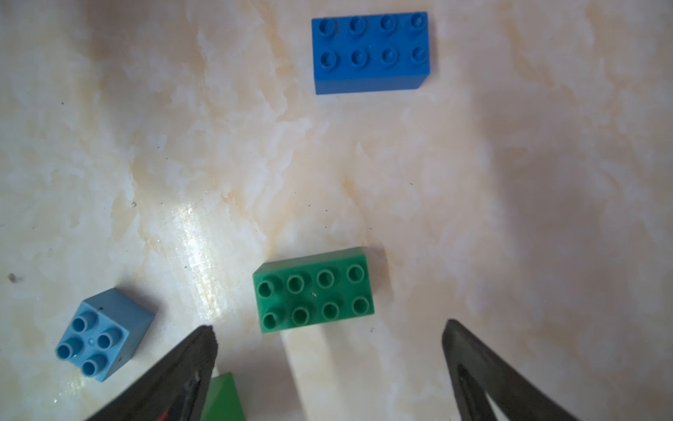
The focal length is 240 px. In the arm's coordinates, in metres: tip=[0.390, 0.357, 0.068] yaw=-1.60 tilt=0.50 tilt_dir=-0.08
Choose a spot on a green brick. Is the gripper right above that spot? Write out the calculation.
Green brick: at (313, 289)
Spot straight below the gripper: (328, 307)
Error right in the image: about -0.008 m
Error up in the image: about 0.008 m
Image right, in the arm's axes = (cos(yaw), sin(yaw)) = (cos(-1.60), sin(-1.60)) = (-0.029, -1.000)
Image up, in the arm's axes = (-sin(yaw), cos(yaw)) = (1.000, -0.029)
Move = error right * image right + error up * image up = -0.008 * (-0.029, -1.000) + 0.008 * (1.000, -0.029) = (0.008, 0.008) m
Goal = tip + move = (0.390, 0.357) + (0.008, 0.008) = (0.398, 0.365) m
Distance to move = sqrt(0.008^2 + 0.008^2) = 0.011 m
Lined up (within 0.02 m)? 0.011 < 0.02, so yes
